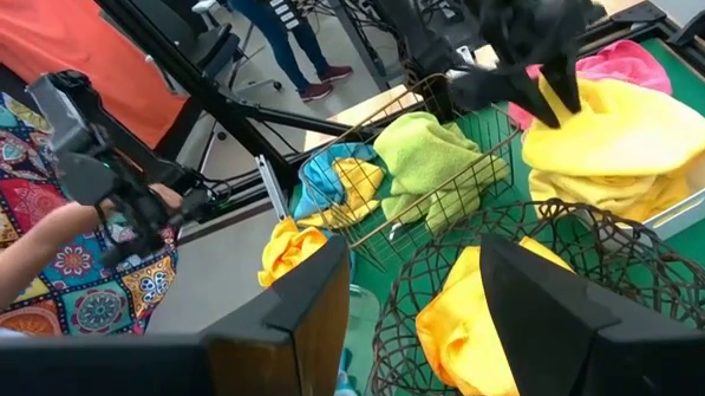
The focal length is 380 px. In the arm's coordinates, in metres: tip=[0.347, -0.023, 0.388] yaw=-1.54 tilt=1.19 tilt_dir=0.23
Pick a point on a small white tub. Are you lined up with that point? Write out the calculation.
Small white tub: pixel (697, 195)
Spot straight below the gripper: below the image
Error right in the image ~ 0.193 m
Error up in the image ~ 0.194 m
Image right, in the arm's axes = (cos(yaw), sin(yaw)) = (cos(-1.54), sin(-1.54)) = (0.031, -1.000)
Image up, in the arm's axes = (-sin(yaw), cos(yaw)) = (1.000, 0.031)
Move = error right * image right + error up * image up = 0.193 * (0.031, -1.000) + 0.194 * (1.000, 0.031) = (0.200, -0.187) m
Goal = tip + move = (0.347, -0.023) + (0.200, -0.187) = (0.547, -0.210) m
Distance to move = sqrt(0.200**2 + (-0.187)**2) = 0.274 m
Lined up (within 0.02 m)? 0.274 >= 0.02, so no
